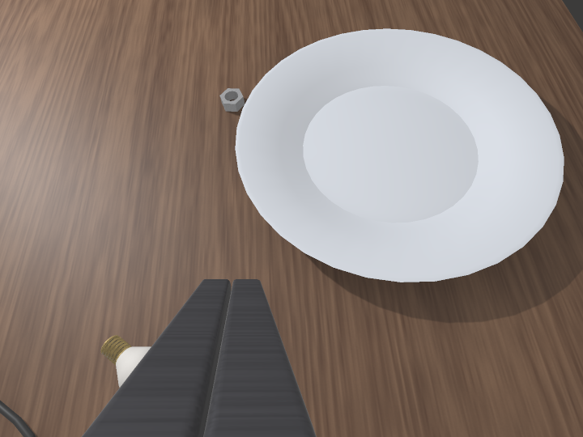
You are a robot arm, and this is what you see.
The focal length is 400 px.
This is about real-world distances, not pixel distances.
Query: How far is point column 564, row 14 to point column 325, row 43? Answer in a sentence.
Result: It's about 21.3 centimetres.
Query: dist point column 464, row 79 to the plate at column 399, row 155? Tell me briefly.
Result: Estimated: 8.2 centimetres.
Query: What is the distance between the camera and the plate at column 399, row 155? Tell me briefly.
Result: Somewhere near 27.3 centimetres.
